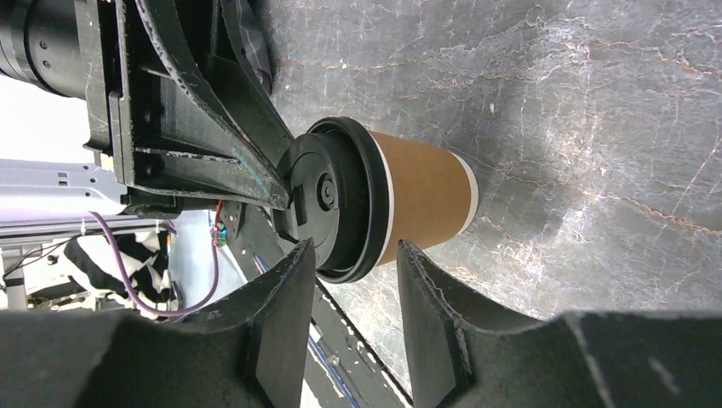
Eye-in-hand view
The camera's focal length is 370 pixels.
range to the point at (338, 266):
181 millimeters
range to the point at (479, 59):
229 millimeters
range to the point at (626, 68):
170 millimeters
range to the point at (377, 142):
179 millimeters
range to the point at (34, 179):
411 millimeters
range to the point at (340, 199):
163 millimeters
